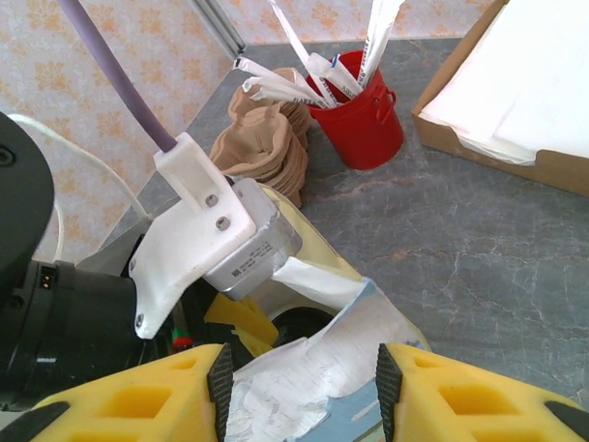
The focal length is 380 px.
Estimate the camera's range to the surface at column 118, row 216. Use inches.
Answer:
32.0 inches
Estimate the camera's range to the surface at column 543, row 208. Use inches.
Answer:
14.4 inches
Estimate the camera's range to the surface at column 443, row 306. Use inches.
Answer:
14.4 inches
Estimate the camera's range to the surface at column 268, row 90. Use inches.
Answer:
15.1 inches
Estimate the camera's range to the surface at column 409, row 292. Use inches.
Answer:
15.4 inches
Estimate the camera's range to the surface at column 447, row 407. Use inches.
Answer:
2.5 inches
